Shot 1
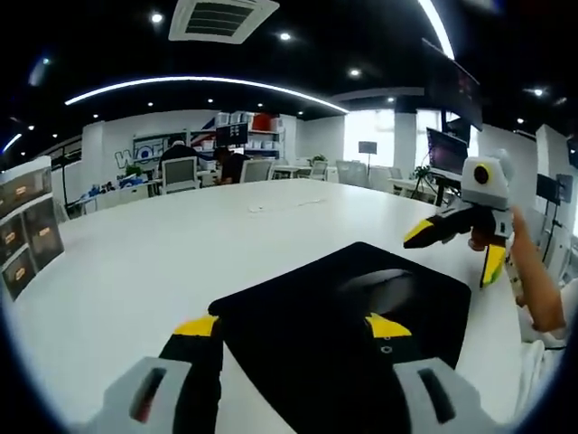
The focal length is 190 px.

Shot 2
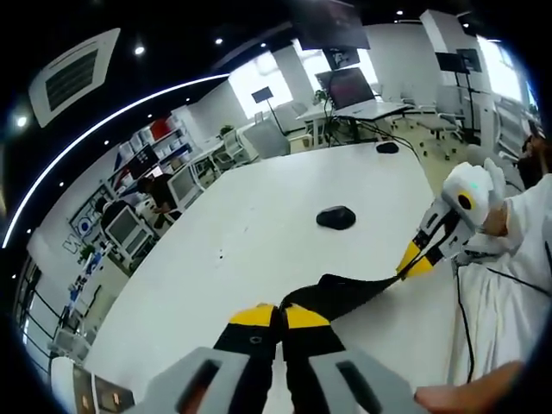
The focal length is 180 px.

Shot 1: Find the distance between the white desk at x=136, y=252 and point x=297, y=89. 5.2 m
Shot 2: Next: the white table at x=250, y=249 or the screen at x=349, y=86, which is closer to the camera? the white table
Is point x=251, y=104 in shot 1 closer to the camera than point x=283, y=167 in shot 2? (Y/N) N
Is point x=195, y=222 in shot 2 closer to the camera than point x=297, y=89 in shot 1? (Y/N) Y
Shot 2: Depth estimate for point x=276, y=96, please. 4.3 m
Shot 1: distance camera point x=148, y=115 3.2 m
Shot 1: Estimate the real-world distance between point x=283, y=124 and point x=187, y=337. 6.5 m
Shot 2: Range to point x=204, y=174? 4.7 m
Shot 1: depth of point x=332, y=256 0.3 m
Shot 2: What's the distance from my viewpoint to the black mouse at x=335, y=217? 0.4 m
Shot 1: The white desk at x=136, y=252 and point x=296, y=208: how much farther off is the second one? 0.3 m
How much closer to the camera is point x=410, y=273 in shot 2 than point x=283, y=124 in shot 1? 5.3 m
